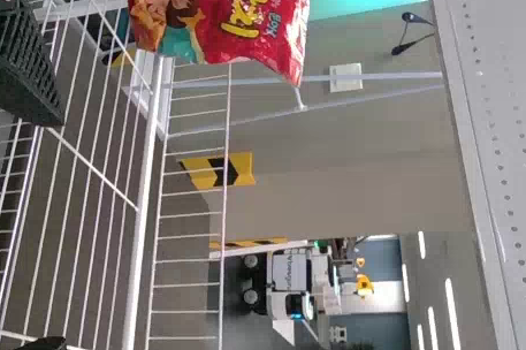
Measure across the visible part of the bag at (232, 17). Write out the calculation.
True span ≈ 20.8 cm
Edges: (127, 5), (307, 27)
Apparent span = √((307 - 127)² + (27 - 5)²) = 181 px
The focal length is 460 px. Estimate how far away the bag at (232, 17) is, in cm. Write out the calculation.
Distance = focal length · true span / apparent span = 460 · 20.8 / 181 = 52.9 cm
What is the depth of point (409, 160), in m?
1.583
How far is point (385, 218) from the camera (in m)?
2.026
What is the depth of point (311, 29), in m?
1.848
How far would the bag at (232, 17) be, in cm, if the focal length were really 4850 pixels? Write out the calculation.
Distance = focal length · true span / apparent span = 4850 · 20.8 / 181 = 557.3 cm
